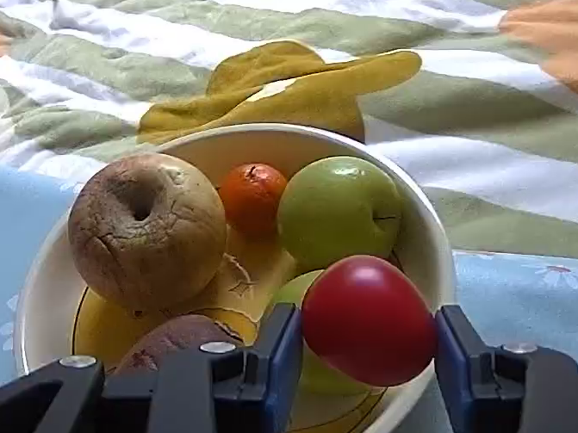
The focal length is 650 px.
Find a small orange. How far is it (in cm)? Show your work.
Position in the image: (255, 199)
Edge pixels: (241, 234), (257, 163)
Apparent size = √((257 − 241)² + (234 − 163)²) = 73 px
Real size ≈ 3.6 cm
Distance = focal length × real size / apparent size = 650 × 3.6 / 73 = 32.1 cm
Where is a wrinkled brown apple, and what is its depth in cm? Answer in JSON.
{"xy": [146, 233], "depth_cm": 25.5}
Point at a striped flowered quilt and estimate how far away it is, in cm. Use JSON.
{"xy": [443, 1], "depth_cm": 79.9}
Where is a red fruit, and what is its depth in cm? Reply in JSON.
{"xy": [369, 319], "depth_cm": 13.2}
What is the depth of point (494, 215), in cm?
55.3
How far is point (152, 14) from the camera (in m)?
0.863
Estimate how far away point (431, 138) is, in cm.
61.8
